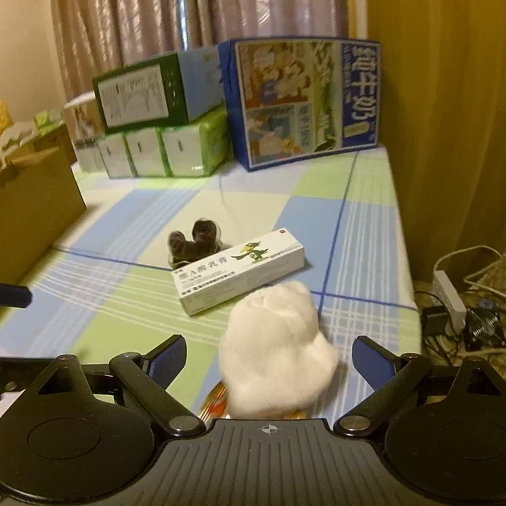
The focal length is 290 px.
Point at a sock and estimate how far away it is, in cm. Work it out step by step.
Location: (276, 350)
Edges: (218, 352), (337, 348)
Span in the image = √((337 - 218)² + (352 - 348)²) = 119 px
Real span ≈ 8.3 cm
Depth = focal length × real span / span in the image = 290 × 8.3 / 119 = 20.2 cm
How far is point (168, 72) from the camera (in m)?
0.36
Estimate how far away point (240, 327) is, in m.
0.19
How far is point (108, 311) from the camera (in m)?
0.28
